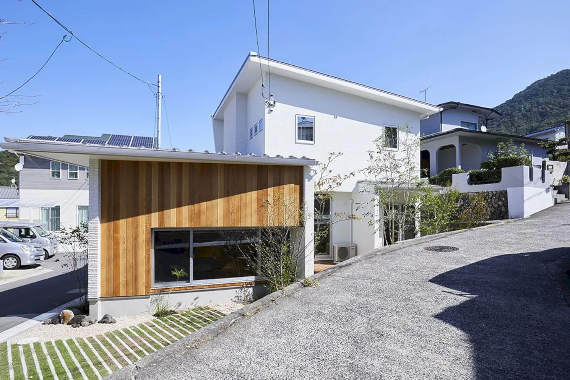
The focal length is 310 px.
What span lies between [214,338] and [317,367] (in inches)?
63.8

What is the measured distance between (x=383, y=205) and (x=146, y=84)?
1060 centimetres

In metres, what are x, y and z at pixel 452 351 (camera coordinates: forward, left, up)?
(3.44, -1.84, -1.78)

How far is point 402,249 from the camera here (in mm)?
8323

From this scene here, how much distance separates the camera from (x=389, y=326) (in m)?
4.11

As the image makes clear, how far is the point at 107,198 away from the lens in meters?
6.20

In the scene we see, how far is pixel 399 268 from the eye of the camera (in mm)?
6538

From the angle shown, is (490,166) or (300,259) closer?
(300,259)

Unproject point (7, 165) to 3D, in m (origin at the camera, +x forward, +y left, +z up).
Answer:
(3.54, 3.27, 0.29)

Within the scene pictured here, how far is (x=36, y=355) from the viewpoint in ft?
15.1

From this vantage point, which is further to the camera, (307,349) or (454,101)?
(454,101)

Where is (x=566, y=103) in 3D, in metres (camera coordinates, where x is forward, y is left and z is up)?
(37.19, -32.86, 10.16)

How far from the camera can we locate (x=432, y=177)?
54.8 ft

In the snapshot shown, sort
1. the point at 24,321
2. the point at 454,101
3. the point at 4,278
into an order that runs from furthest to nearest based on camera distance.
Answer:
the point at 454,101
the point at 4,278
the point at 24,321

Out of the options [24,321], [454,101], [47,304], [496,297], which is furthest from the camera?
[454,101]

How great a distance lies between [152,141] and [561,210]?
54.1 ft

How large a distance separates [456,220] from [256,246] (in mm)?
8698

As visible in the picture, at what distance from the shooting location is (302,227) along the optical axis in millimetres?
7745

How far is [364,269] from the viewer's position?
679 cm

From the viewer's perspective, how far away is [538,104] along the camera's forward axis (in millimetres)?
38466

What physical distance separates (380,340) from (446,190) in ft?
32.9

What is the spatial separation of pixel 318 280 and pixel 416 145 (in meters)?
8.89

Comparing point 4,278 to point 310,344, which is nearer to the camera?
point 310,344
